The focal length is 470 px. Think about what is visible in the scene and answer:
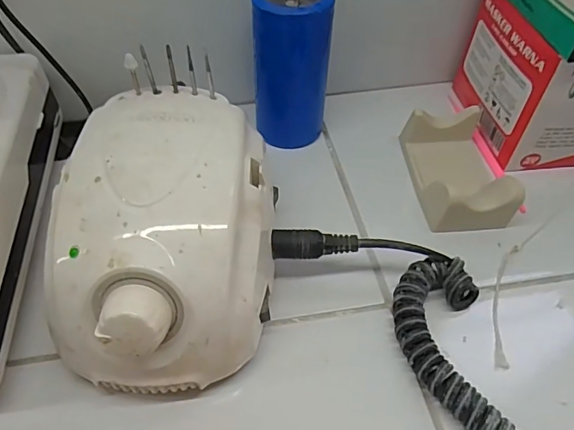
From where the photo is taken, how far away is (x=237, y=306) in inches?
8.30

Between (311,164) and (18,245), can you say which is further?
(311,164)

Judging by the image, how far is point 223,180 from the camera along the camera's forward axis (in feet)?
0.712

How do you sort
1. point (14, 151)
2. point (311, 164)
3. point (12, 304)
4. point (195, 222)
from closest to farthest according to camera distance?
point (195, 222) < point (12, 304) < point (14, 151) < point (311, 164)

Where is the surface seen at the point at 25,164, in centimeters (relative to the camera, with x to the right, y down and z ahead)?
(-15.1, -2.9, 26.3)

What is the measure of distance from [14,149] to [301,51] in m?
0.179

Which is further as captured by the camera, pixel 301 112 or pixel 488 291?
pixel 301 112

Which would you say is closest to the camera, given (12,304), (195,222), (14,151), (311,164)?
(195,222)

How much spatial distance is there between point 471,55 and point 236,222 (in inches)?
9.56

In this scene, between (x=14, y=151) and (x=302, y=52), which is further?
(x=302, y=52)

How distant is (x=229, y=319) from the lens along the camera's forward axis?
20.8cm

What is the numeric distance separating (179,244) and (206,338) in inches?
1.70

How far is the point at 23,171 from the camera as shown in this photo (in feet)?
0.851

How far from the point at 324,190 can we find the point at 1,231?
19.2 centimetres

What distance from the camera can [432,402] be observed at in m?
0.230

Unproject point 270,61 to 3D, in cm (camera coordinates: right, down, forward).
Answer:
(-1.1, -9.8, 30.2)

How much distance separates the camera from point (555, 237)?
0.293 meters

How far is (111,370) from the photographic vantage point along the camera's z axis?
20.6 centimetres

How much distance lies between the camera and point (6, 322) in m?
0.221

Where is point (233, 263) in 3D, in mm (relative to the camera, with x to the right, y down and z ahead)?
(-24, 22, 208)

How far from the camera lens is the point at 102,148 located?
223mm

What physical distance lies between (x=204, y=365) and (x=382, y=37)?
0.348 meters

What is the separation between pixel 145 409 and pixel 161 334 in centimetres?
6.2
